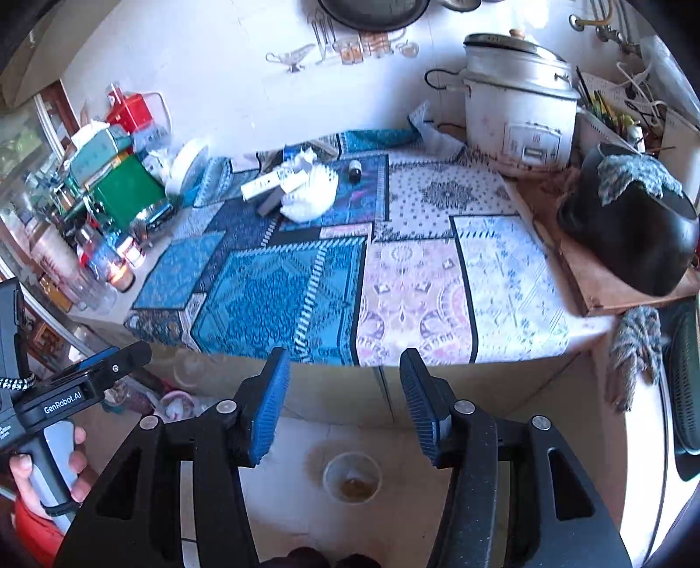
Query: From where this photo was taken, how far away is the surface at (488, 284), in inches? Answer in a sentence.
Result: In this image, the depth of the surface at (488, 284) is roughly 11.5 in.
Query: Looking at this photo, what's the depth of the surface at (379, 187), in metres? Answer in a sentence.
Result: The surface at (379, 187) is at a depth of 0.479 m.
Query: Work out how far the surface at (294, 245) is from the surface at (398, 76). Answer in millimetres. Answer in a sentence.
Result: A string stretched from the surface at (294, 245) to the surface at (398, 76) would measure 478 mm.
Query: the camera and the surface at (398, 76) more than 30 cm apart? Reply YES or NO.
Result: YES
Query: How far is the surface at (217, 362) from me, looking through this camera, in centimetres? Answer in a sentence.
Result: The surface at (217, 362) is at a depth of 52.3 cm.
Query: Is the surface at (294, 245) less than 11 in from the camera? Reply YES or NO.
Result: NO
